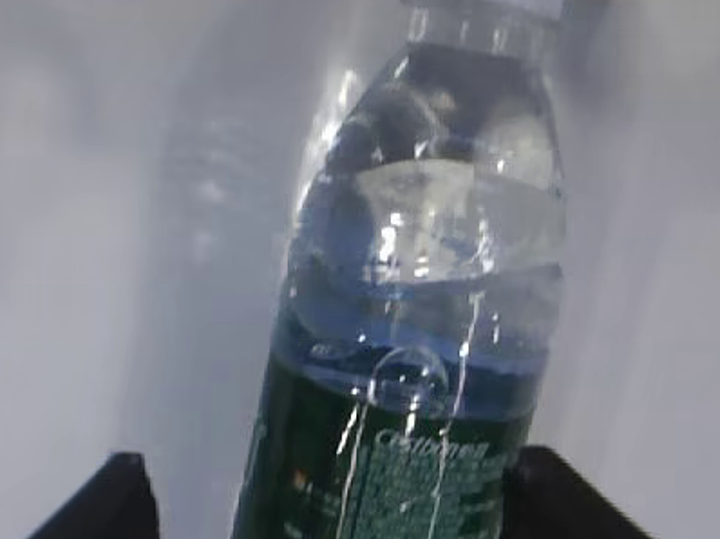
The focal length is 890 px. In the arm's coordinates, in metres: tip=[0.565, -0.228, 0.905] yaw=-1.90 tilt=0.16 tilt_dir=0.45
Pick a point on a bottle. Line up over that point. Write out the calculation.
Bottle: at (422, 283)
Where the gripper would land: (348, 337)
Gap right in the image ≈ 0.014 m
Gap up in the image ≈ 0.011 m
Image right, in the arm's axes = (cos(yaw), sin(yaw)) = (cos(-1.90), sin(-1.90)) = (-0.323, -0.946)
Image up, in the arm's axes = (-sin(yaw), cos(yaw)) = (0.946, -0.323)
Move = gap right × image right + gap up × image up = 0.014 × (-0.323, -0.946) + 0.011 × (0.946, -0.323) = (0.006, -0.017) m
New position = tip + move = (0.565, -0.228) + (0.006, -0.017) = (0.571, -0.245) m
Distance to move = √(0.006² + (-0.017)²) = 0.018 m
Already lined up (within 0.02 m)? 0.018 < 0.02, so yes
